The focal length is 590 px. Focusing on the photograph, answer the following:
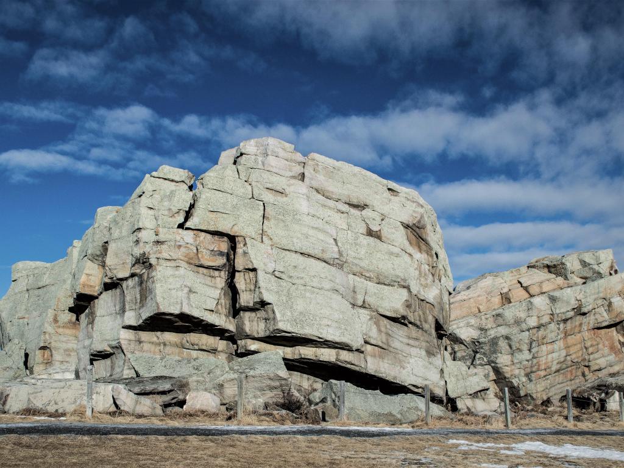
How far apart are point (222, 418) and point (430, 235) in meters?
21.6

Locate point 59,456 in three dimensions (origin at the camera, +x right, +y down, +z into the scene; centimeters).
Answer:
(-530, 468, 1246)

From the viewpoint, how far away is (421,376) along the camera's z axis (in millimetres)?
33594

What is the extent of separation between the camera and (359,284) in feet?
108

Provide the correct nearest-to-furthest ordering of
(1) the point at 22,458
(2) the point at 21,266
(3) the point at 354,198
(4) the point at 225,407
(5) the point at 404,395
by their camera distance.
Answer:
1. (1) the point at 22,458
2. (4) the point at 225,407
3. (5) the point at 404,395
4. (3) the point at 354,198
5. (2) the point at 21,266

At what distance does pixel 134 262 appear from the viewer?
2989 cm

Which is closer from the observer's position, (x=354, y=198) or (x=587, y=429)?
(x=587, y=429)

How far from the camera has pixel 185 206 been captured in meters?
31.5

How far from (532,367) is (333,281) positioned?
59.1 feet

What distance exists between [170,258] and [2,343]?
1931 cm

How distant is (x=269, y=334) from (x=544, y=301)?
76.4 feet

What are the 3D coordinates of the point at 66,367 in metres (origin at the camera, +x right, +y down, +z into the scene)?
(-13.82, 7.48, 33.34)

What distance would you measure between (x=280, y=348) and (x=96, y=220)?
46.9ft

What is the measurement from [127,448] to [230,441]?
2912 mm

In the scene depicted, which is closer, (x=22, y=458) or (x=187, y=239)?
(x=22, y=458)

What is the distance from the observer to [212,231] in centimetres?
3039

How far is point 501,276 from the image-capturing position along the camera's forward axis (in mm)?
46531

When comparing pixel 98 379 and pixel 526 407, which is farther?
pixel 526 407

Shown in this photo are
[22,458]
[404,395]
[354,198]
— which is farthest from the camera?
[354,198]

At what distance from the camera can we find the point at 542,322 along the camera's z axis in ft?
137

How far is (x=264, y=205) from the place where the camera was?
31.8 metres

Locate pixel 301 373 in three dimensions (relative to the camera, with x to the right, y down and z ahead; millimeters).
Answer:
(-523, 7277, 30875)

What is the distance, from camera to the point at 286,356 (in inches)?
1159
